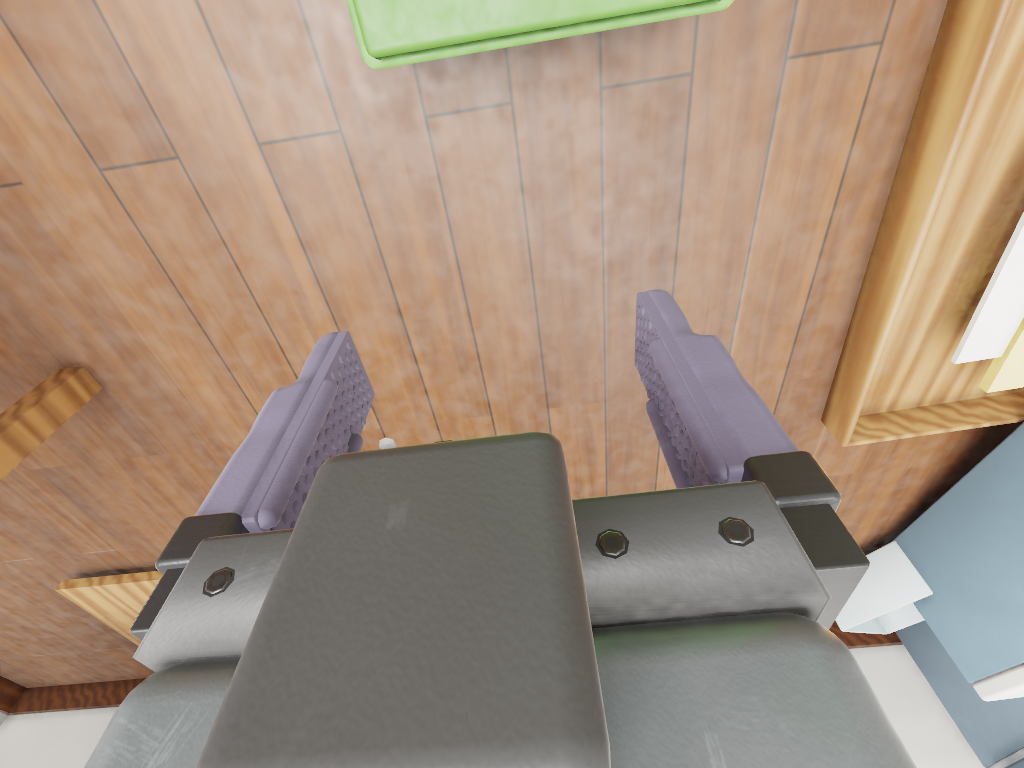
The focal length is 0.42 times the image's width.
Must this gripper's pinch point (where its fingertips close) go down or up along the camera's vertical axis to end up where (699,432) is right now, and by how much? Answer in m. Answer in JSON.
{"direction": "down", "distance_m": 0.023}

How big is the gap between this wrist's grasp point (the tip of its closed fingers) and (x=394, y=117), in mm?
664

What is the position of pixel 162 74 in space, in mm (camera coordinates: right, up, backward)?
(-489, 433, -636)

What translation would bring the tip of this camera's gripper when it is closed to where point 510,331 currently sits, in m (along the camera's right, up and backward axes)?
(0.002, 0.091, -0.748)

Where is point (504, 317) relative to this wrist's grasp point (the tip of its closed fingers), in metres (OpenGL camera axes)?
(-0.009, 0.116, -0.728)

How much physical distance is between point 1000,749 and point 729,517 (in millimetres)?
2049

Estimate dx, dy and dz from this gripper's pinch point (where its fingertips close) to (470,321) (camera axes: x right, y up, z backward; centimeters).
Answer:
(-7.6, 10.9, -73.2)

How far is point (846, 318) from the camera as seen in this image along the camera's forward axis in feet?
2.97

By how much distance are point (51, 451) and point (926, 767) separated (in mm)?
2587

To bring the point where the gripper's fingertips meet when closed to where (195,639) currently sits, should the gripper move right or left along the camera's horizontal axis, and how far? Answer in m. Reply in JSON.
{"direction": "left", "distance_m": 0.039}

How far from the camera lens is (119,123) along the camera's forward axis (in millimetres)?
671

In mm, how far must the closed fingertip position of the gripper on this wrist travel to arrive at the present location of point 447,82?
651

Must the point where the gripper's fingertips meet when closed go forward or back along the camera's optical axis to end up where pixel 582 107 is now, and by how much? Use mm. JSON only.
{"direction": "forward", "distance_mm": 514}

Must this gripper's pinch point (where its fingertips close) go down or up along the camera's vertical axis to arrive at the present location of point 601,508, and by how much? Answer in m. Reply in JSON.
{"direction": "down", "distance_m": 0.033}

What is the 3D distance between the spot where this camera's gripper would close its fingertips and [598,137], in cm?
66.5

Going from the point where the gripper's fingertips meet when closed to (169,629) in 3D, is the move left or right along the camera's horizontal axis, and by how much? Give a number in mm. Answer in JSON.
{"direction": "left", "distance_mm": 44}

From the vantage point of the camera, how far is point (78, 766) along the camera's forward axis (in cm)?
170.2

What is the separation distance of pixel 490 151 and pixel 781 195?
486 millimetres

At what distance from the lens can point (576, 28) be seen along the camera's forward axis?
0.46 m

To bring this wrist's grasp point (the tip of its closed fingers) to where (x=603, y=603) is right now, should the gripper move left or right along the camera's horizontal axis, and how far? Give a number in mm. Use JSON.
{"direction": "right", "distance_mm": 18}
